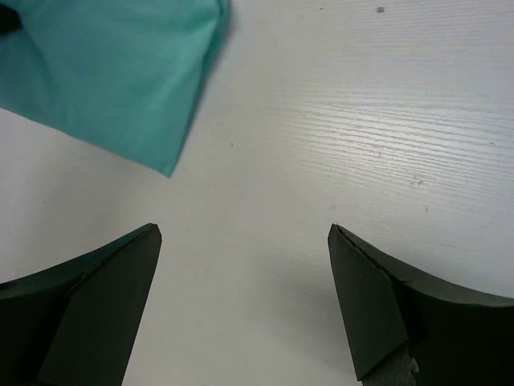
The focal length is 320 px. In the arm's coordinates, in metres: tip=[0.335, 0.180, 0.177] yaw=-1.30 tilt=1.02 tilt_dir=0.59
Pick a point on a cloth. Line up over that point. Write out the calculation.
Cloth: at (109, 72)
Spot straight below the gripper: (329, 225)
Gap right in the image ≈ -0.229 m
Gap up in the image ≈ 0.164 m
Image right, in the arm's axes = (cos(yaw), sin(yaw)) = (cos(-1.30), sin(-1.30)) = (0.267, -0.964)
Image up, in the arm's axes = (-sin(yaw), cos(yaw)) = (0.964, 0.267)
Move = gap right · image right + gap up · image up = -0.229 · (0.267, -0.964) + 0.164 · (0.964, 0.267) = (0.097, 0.265) m
Goal = tip + move = (0.335, 0.180) + (0.097, 0.265) = (0.432, 0.445) m
Length of the move = √(0.097² + 0.265²) = 0.282 m
Lined up before the move (within 0.02 m)? 0.282 ≥ 0.02, so no
